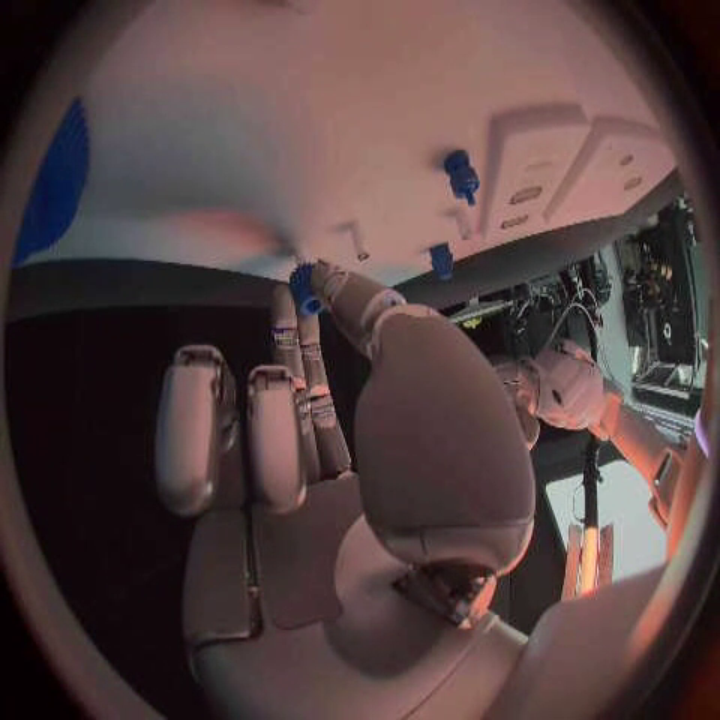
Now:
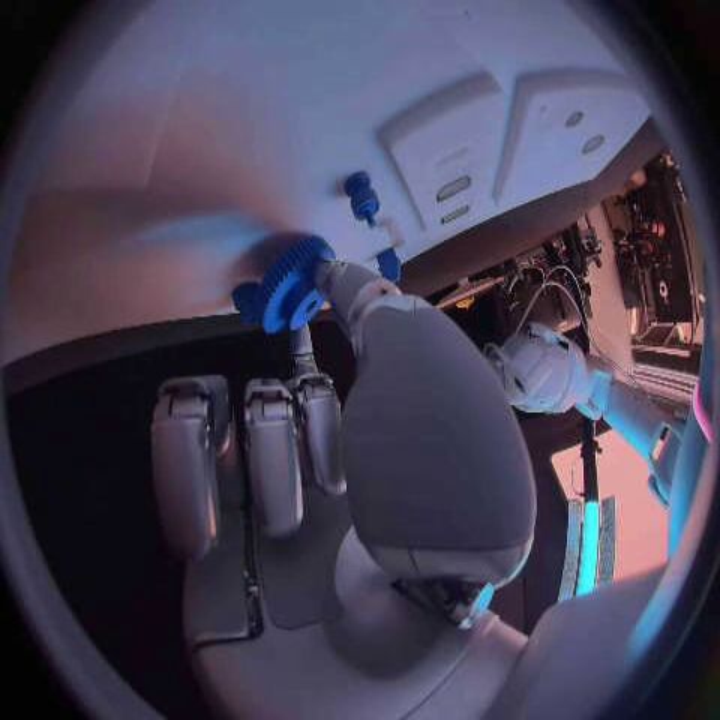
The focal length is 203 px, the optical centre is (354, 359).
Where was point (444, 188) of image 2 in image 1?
[520, 192]
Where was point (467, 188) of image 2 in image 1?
[535, 198]
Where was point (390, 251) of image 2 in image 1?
[444, 246]
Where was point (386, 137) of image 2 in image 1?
[500, 128]
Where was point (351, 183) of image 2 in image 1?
[455, 159]
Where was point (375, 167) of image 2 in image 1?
[476, 151]
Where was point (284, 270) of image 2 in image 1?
moved
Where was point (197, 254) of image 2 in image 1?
[273, 176]
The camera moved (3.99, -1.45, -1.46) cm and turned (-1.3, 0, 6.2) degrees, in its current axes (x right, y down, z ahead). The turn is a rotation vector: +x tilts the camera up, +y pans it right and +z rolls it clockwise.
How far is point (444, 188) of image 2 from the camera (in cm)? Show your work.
Same point in image 1: (520, 192)
Lens distortion: too large to triangulate
Depth ≈ 9.6 cm
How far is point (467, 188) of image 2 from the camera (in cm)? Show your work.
Same point in image 1: (535, 198)
Lens distortion: too large to triangulate
Depth ≈ 9.9 cm
